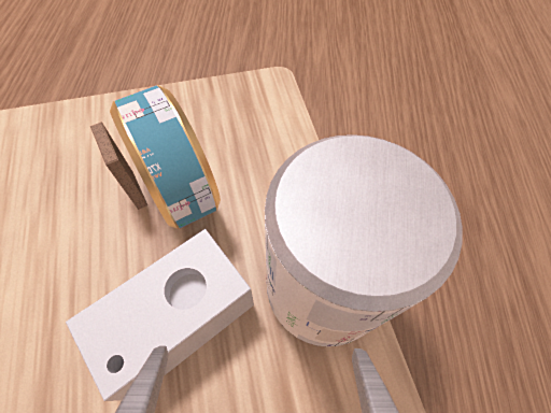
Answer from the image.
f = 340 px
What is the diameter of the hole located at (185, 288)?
0.022 meters.

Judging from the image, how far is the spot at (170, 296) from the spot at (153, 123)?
0.094 meters.

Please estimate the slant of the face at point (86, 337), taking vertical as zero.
90°.

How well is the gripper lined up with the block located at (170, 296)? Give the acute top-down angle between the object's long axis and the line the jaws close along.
39°.

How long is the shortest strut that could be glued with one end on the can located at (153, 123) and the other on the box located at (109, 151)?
0.008 meters.

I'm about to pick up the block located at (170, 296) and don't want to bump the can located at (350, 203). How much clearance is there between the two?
0.009 meters.

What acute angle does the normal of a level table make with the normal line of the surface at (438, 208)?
0°.

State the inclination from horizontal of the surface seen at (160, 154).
35°.

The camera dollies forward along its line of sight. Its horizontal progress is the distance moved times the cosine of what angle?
62°.

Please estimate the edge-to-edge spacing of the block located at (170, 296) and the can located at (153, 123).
0.012 meters.

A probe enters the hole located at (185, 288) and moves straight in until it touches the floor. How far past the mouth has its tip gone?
0.012 meters.

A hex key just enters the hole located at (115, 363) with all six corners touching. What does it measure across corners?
0.008 meters.

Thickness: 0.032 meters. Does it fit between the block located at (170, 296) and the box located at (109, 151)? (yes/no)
Yes.

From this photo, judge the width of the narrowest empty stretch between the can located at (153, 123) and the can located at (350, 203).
0.041 meters.

